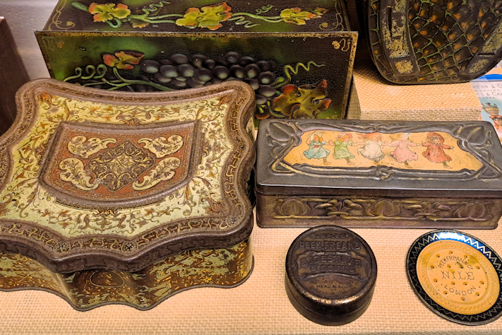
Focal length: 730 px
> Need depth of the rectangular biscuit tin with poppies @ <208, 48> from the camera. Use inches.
Looks like 19.8 inches.
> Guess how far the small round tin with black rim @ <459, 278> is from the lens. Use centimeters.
Roughly 45.3 centimeters.
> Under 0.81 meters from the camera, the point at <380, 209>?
Yes
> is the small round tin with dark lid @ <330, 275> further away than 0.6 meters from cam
No
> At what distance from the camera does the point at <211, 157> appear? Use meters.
Looks like 0.454 meters.
